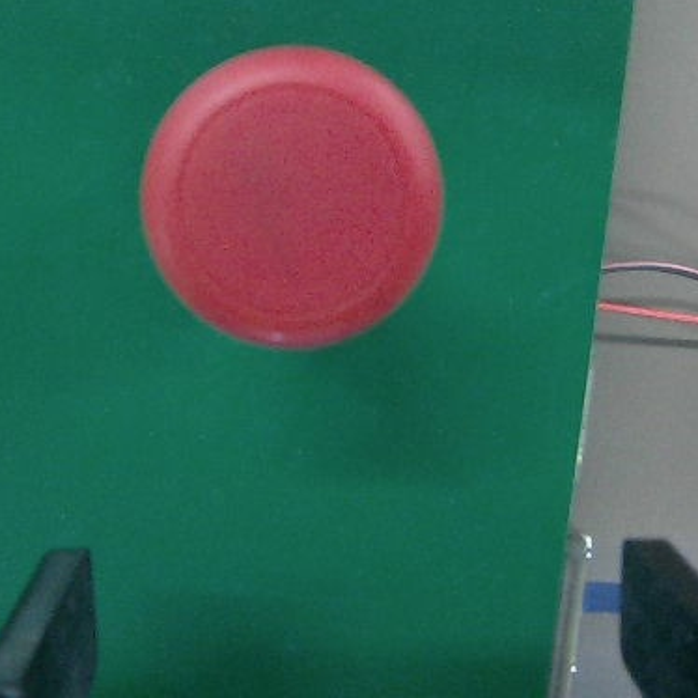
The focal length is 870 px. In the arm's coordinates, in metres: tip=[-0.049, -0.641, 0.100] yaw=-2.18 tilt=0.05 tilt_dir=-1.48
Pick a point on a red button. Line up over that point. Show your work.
Red button: pixel (293, 170)
Spot straight below the gripper: (337, 506)
Error right in the image ~ -0.009 m
Error up in the image ~ 0.072 m
Image right, in the arm's axes = (cos(yaw), sin(yaw)) = (cos(-2.18), sin(-2.18)) = (-0.572, -0.820)
Image up, in the arm's axes = (-sin(yaw), cos(yaw)) = (0.820, -0.572)
Move = error right * image right + error up * image up = -0.009 * (-0.572, -0.820) + 0.072 * (0.820, -0.572) = (0.064, -0.034) m
Goal = tip + move = (-0.049, -0.641) + (0.064, -0.034) = (0.015, -0.675) m
Distance to move = sqrt(0.064**2 + (-0.034)**2) = 0.072 m
Lined up already (within 0.02 m)? 0.072 >= 0.02, so no
